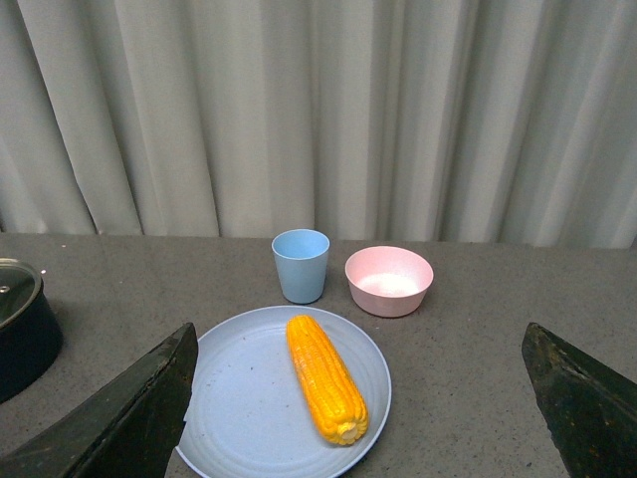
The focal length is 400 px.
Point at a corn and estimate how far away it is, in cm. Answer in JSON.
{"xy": [334, 400], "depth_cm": 35.8}
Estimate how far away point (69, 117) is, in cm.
57.1
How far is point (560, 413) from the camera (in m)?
0.085
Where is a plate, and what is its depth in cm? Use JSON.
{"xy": [249, 428], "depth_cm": 38.3}
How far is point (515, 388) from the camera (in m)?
0.424
